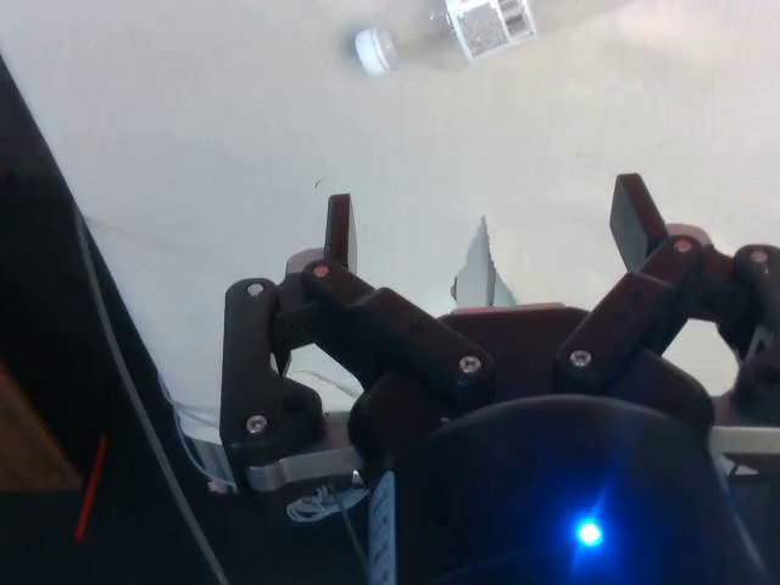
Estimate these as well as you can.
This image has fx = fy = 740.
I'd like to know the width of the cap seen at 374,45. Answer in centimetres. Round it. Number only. 3
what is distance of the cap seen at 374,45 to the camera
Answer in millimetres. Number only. 515
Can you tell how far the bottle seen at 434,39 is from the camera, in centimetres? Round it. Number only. 56
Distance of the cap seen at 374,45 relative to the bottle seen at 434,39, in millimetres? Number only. 66
